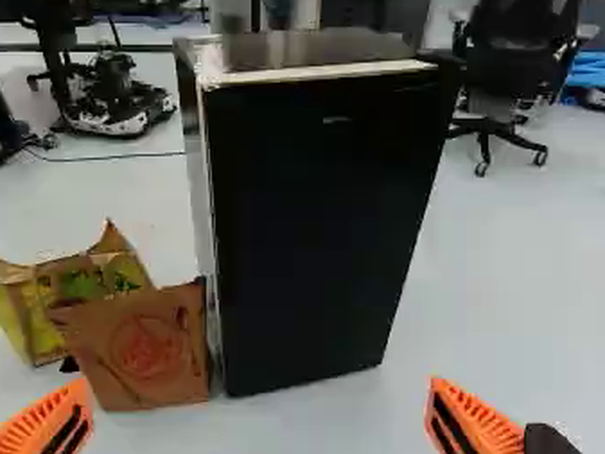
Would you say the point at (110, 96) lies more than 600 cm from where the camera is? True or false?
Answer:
false
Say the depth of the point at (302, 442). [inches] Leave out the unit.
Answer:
38.9
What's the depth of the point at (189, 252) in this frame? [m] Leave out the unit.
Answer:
1.628
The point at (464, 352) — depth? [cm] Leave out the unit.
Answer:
128.0
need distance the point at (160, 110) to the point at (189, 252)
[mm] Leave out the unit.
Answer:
1446
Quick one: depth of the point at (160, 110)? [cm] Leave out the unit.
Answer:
273.4
